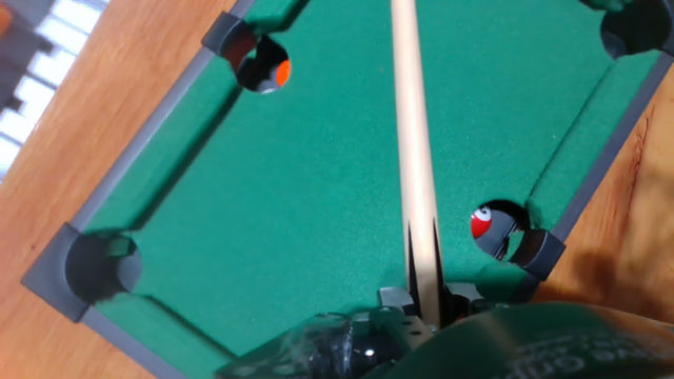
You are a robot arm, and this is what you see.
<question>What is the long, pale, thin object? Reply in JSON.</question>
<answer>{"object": "cue stick"}</answer>
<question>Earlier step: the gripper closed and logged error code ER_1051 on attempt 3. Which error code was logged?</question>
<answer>The logged error code was ER_1051.</answer>
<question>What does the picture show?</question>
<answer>A gripper holds a pale wooden stick over a small green table with pockets, two of which have a ball in them, on a wooden surface.</answer>
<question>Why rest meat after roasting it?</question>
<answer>Resting lets the juices settle, so less is lost when the meat is cut.</answer>
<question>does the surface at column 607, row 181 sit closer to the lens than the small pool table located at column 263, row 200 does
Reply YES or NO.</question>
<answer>NO.</answer>
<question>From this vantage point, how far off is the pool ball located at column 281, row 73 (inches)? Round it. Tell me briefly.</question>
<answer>That's 12 inches.</answer>
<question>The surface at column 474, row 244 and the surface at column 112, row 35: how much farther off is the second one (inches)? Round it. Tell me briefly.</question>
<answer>I'd say 3 inches.</answer>
